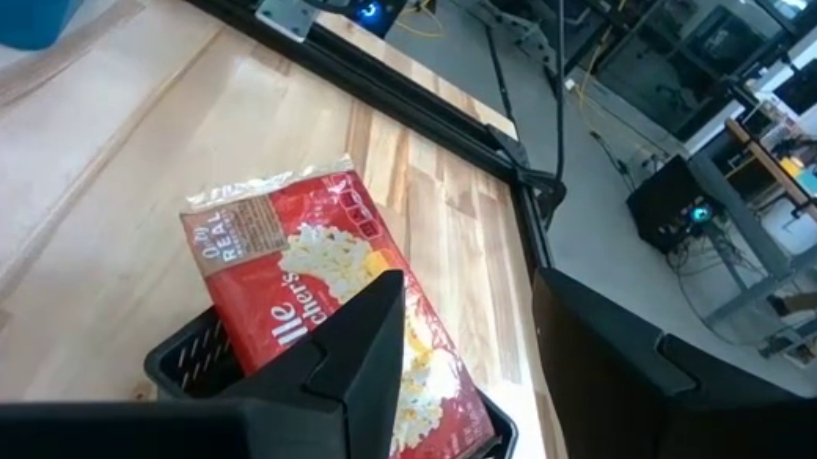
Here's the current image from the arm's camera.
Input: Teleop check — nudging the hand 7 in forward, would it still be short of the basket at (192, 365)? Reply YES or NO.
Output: NO
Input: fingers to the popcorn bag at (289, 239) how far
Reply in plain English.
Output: Straight-line range from the fingertips to the popcorn bag at (289, 239): 15.1 cm.
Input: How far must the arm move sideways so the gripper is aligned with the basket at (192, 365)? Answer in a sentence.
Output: Seen from the wrist camera, the basket at (192, 365) is offset from the fingertips by 11.2 cm left.
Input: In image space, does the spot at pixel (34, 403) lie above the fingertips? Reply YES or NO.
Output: NO.
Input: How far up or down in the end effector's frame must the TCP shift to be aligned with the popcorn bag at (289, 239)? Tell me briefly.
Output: Move 4.0 cm down.
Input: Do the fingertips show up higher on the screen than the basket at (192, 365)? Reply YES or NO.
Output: YES.
